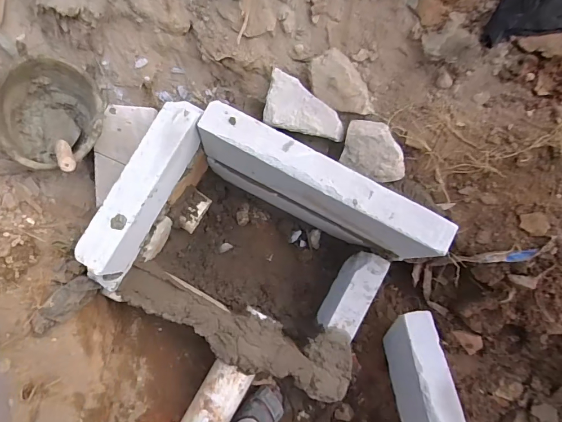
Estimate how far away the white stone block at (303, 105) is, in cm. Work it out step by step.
Endpoints: (263, 109), (344, 128)
Real size ≈ 20.1 cm
Size in the image = √((344 - 263)² + (128 - 109)²) = 83 px
Focal length ≈ 380 px
Distance = focal length · real size / size in the image = 380 · 20.1 / 83 = 92.0 cm
